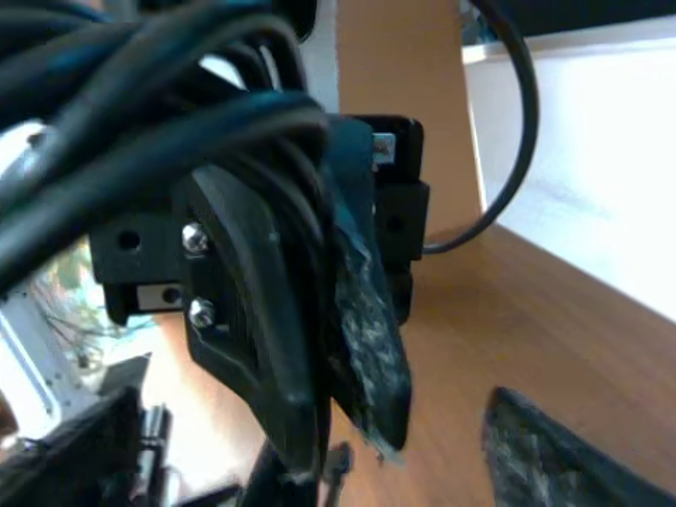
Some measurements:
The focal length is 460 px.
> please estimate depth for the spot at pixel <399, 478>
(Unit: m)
0.524 m
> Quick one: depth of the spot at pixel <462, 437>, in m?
0.557 m
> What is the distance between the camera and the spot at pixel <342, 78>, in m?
0.945 m
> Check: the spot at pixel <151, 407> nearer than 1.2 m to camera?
yes
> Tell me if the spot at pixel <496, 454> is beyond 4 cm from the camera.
yes
